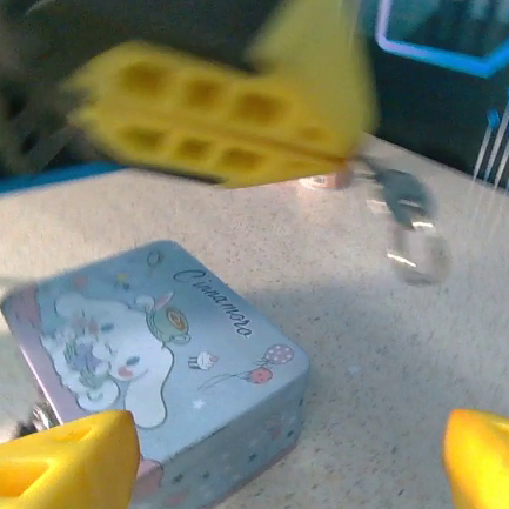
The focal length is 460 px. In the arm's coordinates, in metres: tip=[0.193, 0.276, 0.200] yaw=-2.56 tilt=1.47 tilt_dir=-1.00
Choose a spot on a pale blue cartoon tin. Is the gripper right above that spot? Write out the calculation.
Pale blue cartoon tin: at (139, 332)
Where the gripper would land: below the image
Offset right in the image ≈ -0.082 m
Offset up in the image ≈ 0.152 m
Image right, in the arm's axes = (cos(yaw), sin(yaw)) = (cos(-2.56), sin(-2.56)) = (-0.836, -0.549)
Image up, in the arm's axes = (-sin(yaw), cos(yaw)) = (0.549, -0.836)
Move = offset right * image right + offset up * image up = -0.082 * (-0.836, -0.549) + 0.152 * (0.549, -0.836) = (0.152, -0.082) m
New position = tip + move = (0.193, 0.276) + (0.152, -0.082) = (0.345, 0.194) m
Length of the move = sqrt(0.152^2 + (-0.082)^2) = 0.173 m
Lined up (within 0.02 m)? 0.173 >= 0.02, so no
